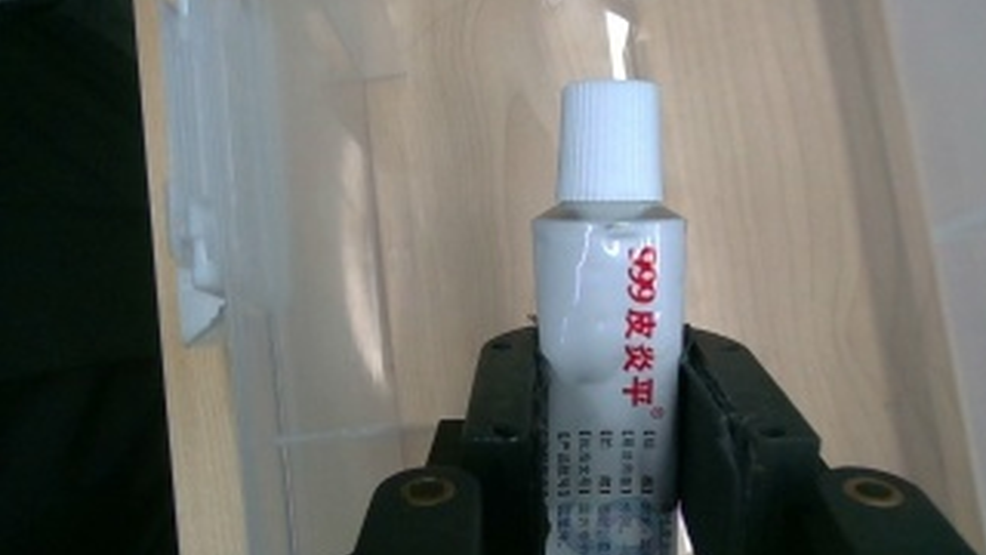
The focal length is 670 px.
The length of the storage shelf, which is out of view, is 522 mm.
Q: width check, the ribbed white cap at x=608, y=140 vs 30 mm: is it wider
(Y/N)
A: N
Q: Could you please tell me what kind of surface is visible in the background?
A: A light wood-grain surface
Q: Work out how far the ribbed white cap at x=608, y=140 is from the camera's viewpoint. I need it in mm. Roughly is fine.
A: 94
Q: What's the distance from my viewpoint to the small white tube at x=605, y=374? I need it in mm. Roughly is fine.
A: 91
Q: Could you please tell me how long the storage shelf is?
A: 522 mm
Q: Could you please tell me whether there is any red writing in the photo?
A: Yes, there is.
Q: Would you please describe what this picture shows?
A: A black gripper holds a white tube with a ribbed cap and red lettering, with clear plastic and a light wood-grain surface behind it.
